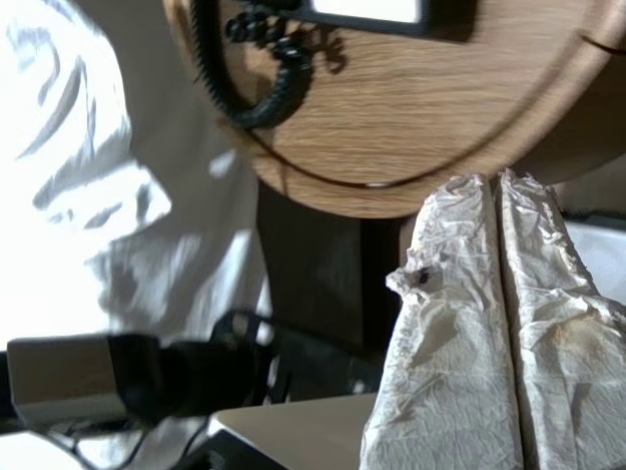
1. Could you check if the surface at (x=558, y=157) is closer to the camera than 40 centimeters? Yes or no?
yes
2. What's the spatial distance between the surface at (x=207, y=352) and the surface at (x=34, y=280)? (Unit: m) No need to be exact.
approx 0.30 meters
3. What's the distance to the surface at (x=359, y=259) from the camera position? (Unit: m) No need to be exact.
I'd say 1.08 meters.
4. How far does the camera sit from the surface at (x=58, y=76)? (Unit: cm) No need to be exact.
Approximately 76 centimeters.
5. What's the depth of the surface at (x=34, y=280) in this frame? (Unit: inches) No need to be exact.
The camera is 35 inches from the surface at (x=34, y=280).
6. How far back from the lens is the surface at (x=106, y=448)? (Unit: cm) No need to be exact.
Estimated at 69 centimeters.
